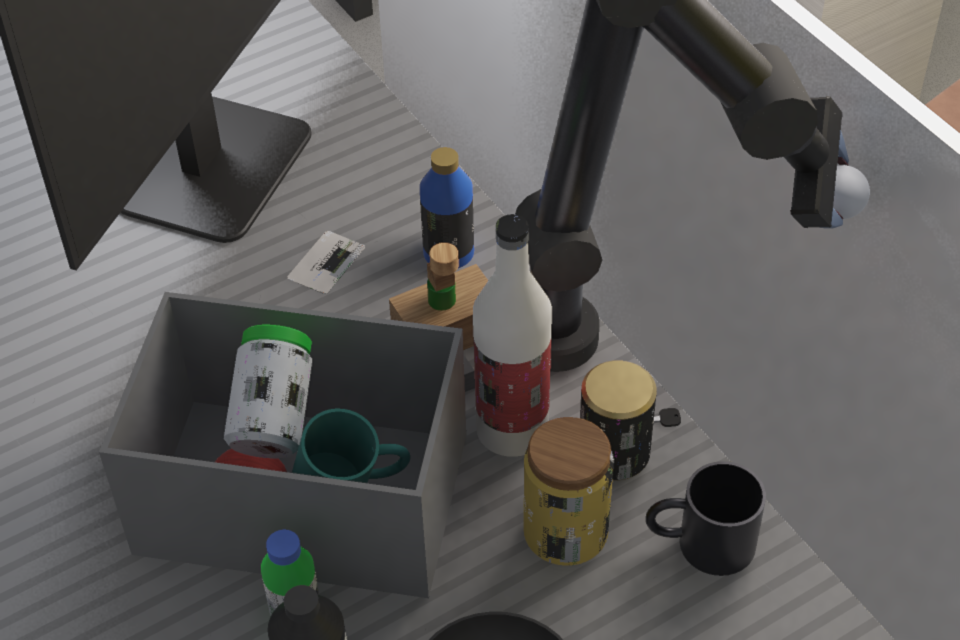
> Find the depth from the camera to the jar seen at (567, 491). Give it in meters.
1.5 m
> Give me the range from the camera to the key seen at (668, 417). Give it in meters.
1.7 m
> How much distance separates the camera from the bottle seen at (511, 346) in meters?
1.6 m
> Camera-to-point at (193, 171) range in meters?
2.0 m
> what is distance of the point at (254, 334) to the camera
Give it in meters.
1.5 m
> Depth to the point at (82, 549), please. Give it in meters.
1.6 m
